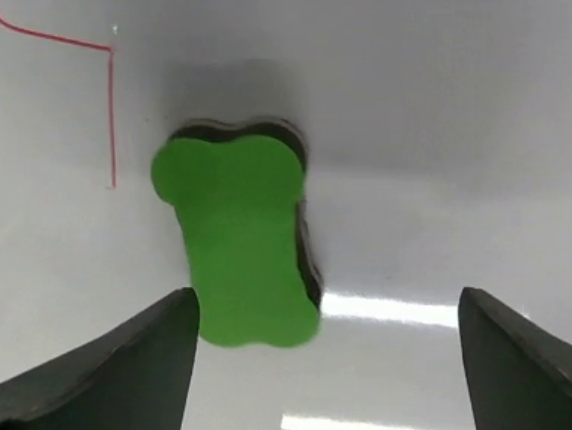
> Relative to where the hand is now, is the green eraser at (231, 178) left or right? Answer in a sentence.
Relative to my fingers, the green eraser at (231, 178) is on my left.
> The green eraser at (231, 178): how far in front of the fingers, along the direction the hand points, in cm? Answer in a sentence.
Moving straight along its axis, the tool tip reaches the level of the green eraser at (231, 178) after 3.1 cm.
